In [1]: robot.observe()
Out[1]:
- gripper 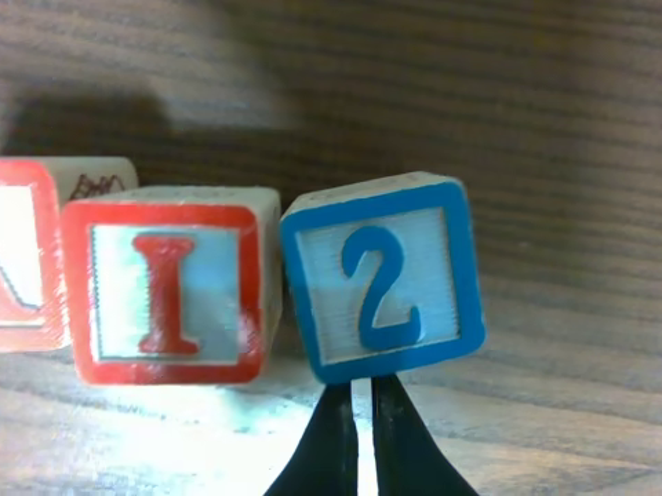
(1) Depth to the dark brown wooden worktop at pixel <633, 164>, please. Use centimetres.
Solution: 9.8
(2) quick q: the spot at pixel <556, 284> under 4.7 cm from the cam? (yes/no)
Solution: No.
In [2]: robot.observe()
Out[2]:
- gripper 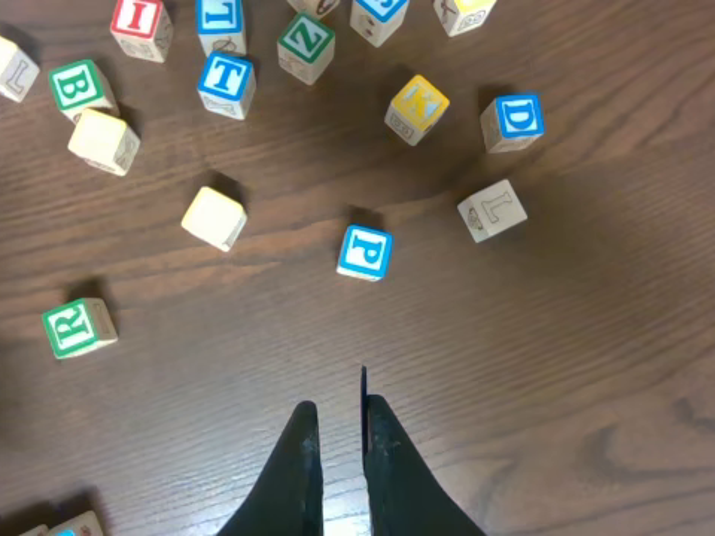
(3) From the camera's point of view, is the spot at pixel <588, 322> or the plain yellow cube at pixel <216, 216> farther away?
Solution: spot at pixel <588, 322>
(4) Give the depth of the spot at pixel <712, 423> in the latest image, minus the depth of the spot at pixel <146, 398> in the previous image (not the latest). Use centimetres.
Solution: 25.3
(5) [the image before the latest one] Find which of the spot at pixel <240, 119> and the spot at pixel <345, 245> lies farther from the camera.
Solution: spot at pixel <240, 119>
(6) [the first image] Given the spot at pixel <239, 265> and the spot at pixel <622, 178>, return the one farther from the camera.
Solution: spot at pixel <622, 178>
